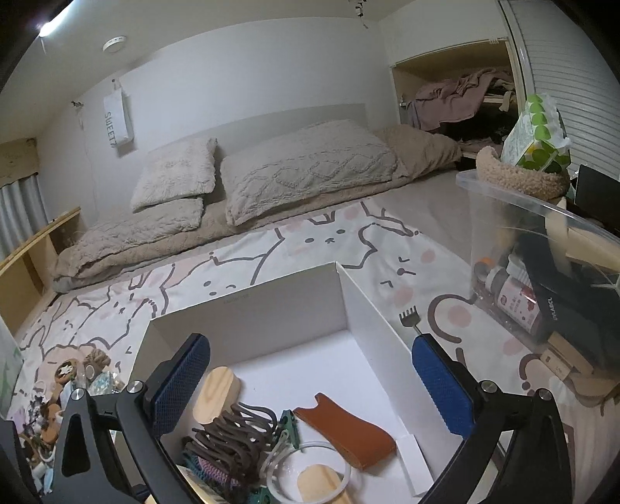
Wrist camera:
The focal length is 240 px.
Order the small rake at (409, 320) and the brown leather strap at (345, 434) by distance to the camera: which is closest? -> The brown leather strap
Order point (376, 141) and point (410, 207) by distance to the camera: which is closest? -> Point (410, 207)
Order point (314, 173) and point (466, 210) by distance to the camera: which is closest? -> Point (466, 210)
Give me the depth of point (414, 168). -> 32.0 inches
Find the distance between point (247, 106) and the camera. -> 36.5 inches
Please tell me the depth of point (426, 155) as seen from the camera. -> 32.1 inches
